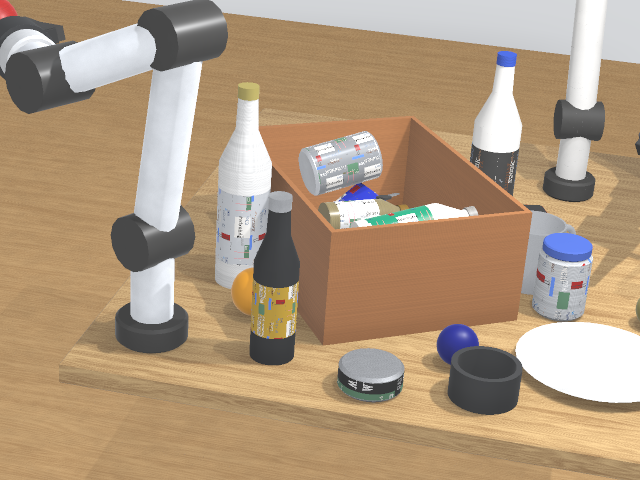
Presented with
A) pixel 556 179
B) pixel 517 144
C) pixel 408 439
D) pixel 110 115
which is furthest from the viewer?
pixel 110 115

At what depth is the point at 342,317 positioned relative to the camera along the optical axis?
5.952ft

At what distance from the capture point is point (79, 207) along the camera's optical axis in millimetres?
4393

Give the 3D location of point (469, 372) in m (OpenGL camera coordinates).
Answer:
(0.196, -0.174, -1.755)

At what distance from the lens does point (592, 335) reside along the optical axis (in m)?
1.878

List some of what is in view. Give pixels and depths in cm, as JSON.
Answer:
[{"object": "bottle", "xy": [242, 191], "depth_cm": 189.0}, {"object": "ball", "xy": [455, 340], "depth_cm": 176.3}]

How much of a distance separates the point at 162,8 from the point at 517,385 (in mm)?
642

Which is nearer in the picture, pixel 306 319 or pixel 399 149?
pixel 306 319

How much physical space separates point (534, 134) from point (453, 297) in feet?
11.665

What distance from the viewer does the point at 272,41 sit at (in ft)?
20.526

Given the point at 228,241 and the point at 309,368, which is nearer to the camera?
the point at 309,368

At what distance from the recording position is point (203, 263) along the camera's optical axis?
6.654ft

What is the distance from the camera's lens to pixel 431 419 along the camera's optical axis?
1.670 m

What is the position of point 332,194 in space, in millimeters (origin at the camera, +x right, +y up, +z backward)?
(20, 75, -2189)

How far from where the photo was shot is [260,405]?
1695 mm

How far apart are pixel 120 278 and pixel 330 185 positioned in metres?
2.056

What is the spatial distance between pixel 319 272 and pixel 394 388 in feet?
0.673

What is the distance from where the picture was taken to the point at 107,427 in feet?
10.588
